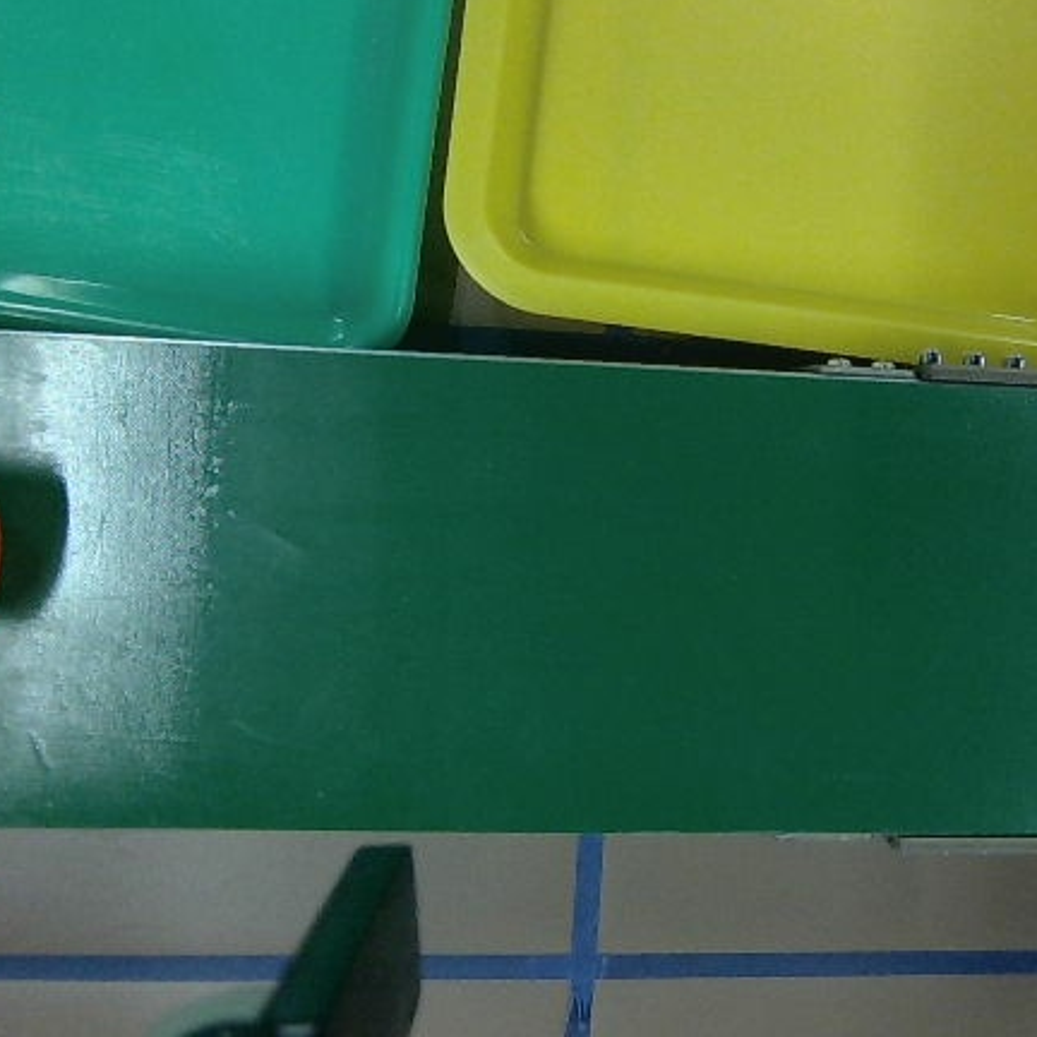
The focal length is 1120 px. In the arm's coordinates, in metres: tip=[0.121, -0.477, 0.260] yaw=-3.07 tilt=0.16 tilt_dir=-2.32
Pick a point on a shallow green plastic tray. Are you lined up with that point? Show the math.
Shallow green plastic tray: at (166, 87)
Spot straight below the gripper: (636, 642)
Gap right in the picture ~ -0.156 m
Gap up in the picture ~ 0.191 m
Picture right, in the arm's axes = (cos(yaw), sin(yaw)) = (cos(-3.07), sin(-3.07)) = (-0.997, -0.072)
Picture up, in the arm's axes = (-sin(yaw), cos(yaw)) = (0.072, -0.997)
Move = gap right * picture right + gap up * picture up = -0.156 * (-0.997, -0.072) + 0.191 * (0.072, -0.997) = (0.169, -0.179) m
Target = tip + move = (0.121, -0.477) + (0.169, -0.179) = (0.290, -0.656) m
Distance to move = sqrt(0.169**2 + (-0.179)**2) = 0.246 m
Lined up (within 0.02 m)? 0.246 >= 0.02, so no
